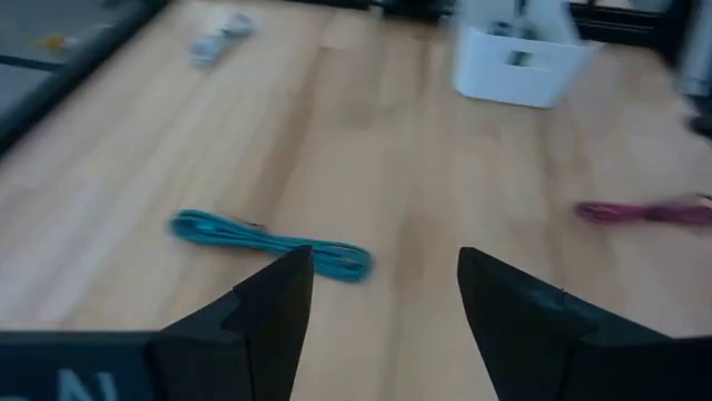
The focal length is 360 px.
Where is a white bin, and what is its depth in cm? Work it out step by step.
Pixel: (527, 85)
Endpoints: (457, 48), (588, 56)
Span in pixels = sqrt((588 - 457)^2 + (56 - 48)^2) = 131 px
True span: about 13.4 cm
Distance = focal length * true span / span in pixels = 360 * 13.4 / 131 = 36.8 cm
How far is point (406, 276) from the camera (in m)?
0.29
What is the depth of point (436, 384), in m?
0.24
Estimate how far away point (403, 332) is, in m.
0.26
